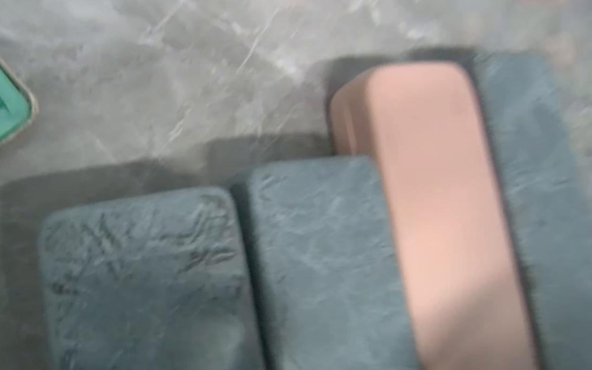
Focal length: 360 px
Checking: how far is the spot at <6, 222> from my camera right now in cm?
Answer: 11 cm
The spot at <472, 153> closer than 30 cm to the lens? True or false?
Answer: true
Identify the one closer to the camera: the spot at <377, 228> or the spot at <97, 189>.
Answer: the spot at <97, 189>
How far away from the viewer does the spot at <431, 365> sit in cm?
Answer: 17 cm
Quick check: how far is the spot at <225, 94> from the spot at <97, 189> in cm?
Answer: 7 cm
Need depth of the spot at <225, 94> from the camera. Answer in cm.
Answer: 17 cm
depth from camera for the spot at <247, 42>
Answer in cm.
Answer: 18 cm
